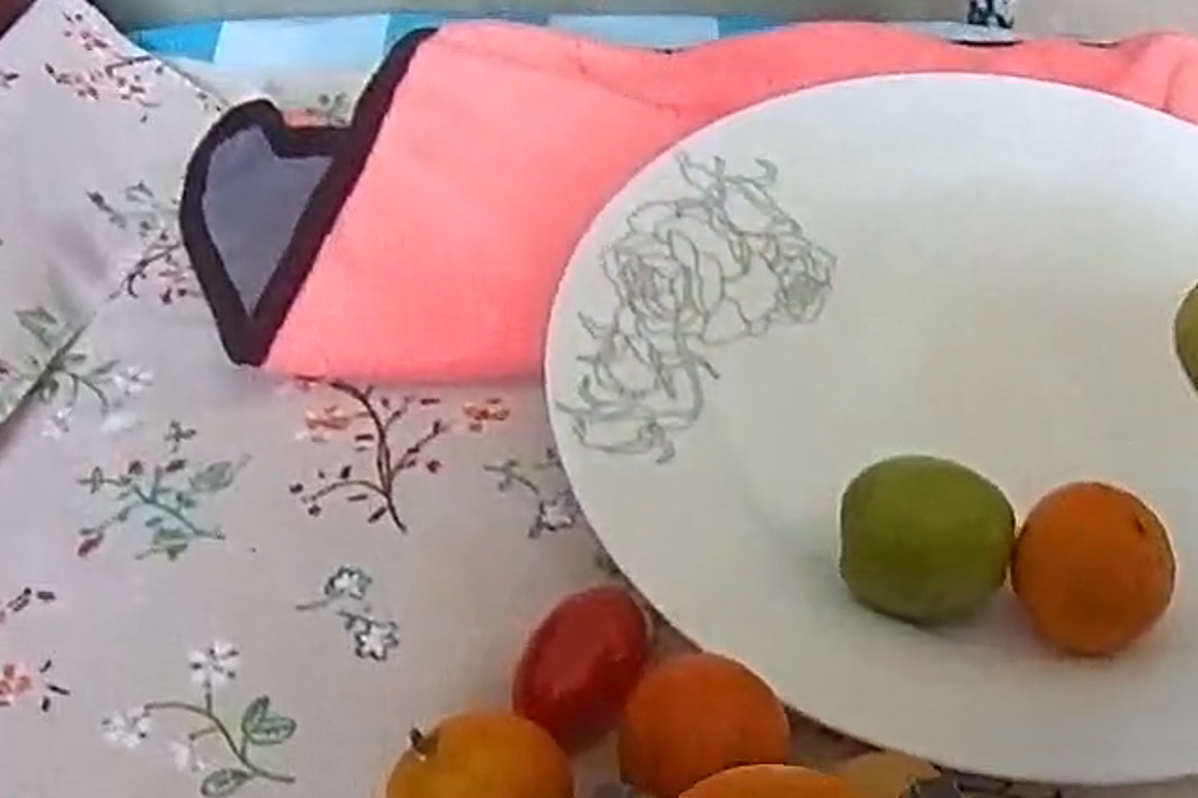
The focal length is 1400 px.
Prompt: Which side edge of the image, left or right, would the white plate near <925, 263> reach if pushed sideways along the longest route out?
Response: Left.

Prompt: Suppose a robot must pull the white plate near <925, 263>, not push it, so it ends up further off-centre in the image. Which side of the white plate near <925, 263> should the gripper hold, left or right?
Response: Right.

